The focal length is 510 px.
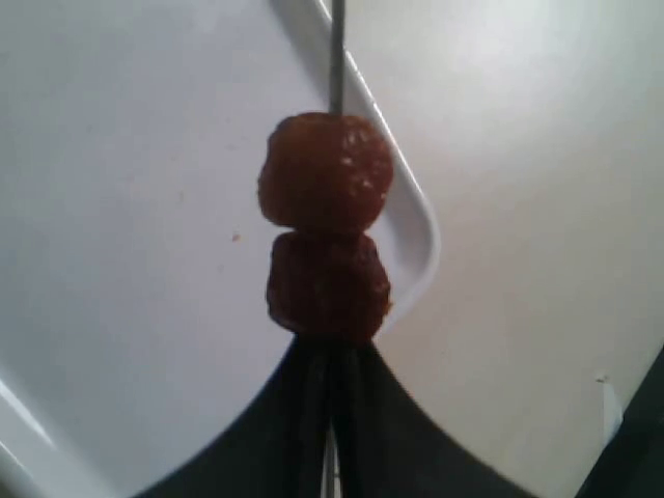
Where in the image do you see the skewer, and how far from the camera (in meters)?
(337,53), 0.228 meters

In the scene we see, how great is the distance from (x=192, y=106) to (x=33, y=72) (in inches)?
2.06

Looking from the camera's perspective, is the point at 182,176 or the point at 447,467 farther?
the point at 182,176

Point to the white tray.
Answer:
(420, 239)

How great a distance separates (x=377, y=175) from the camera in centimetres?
9.8

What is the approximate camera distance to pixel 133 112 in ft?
0.604

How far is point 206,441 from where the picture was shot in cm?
19.3

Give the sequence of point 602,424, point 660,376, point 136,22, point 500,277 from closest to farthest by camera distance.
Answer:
1. point 136,22
2. point 500,277
3. point 602,424
4. point 660,376

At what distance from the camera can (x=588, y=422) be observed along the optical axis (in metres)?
0.330

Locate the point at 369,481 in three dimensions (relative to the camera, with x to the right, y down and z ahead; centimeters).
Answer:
(0.5, 3.1, 6.1)

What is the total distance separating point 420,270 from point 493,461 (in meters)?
0.119

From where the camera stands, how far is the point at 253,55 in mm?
211

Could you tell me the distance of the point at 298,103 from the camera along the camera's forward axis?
0.728 feet

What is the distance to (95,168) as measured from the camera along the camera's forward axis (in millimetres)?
176

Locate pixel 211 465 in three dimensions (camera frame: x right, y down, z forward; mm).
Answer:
(-15, 30, 64)

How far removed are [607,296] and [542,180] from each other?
0.101 m

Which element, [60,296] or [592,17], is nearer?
[60,296]

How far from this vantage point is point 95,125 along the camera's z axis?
0.177m
